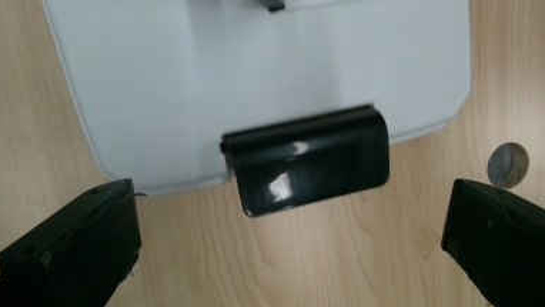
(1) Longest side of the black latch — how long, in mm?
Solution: Around 66 mm
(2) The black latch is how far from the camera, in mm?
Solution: Around 127 mm
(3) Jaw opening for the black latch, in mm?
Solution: Around 36 mm
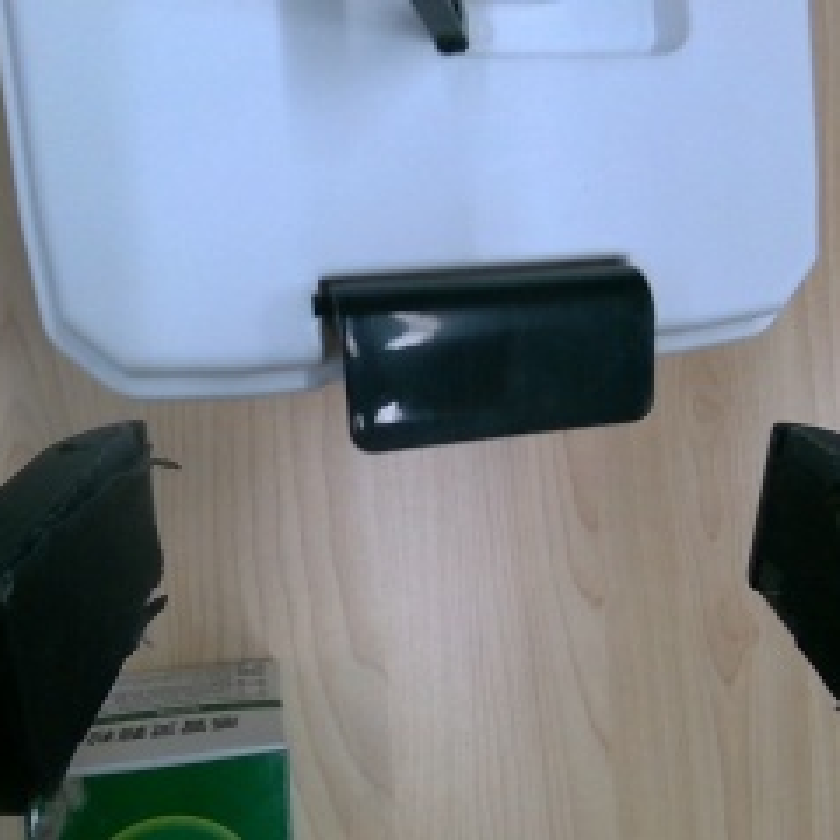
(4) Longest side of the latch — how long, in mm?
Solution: Around 64 mm
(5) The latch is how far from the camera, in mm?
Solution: Around 152 mm
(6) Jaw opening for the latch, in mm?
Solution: Around 35 mm
